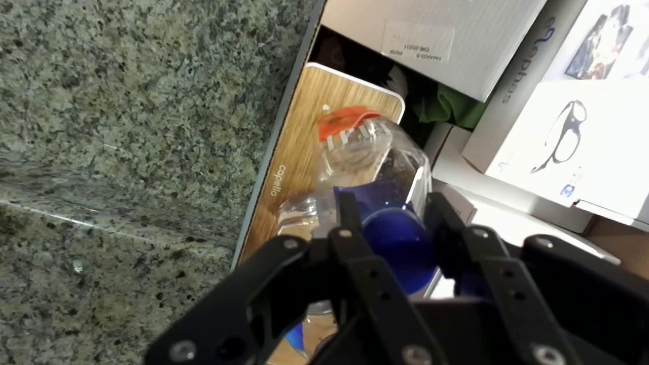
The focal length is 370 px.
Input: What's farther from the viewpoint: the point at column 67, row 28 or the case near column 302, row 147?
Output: Comparing the point at column 67, row 28 with the case near column 302, row 147, the object at greater depth is the point at column 67, row 28.
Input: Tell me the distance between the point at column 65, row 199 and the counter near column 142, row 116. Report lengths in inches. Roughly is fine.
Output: The vector from the point at column 65, row 199 to the counter near column 142, row 116 has a length of 5 inches.
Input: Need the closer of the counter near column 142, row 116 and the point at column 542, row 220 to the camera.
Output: Of the two, the counter near column 142, row 116 and the point at column 542, row 220, the one nearest the camera is the point at column 542, row 220.
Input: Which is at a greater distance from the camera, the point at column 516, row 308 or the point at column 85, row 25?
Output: Comparing the point at column 85, row 25 and the point at column 516, row 308, the more distant object is the point at column 85, row 25.
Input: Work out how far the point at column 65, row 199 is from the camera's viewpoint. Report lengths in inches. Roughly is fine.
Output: The depth of the point at column 65, row 199 is 16 inches.
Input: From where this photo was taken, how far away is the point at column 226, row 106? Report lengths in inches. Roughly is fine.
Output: Relative to the camera, the point at column 226, row 106 sits at a depth of 18 inches.
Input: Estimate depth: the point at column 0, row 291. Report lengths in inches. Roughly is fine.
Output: From the viewpoint of this photo, the point at column 0, row 291 is 15 inches away.
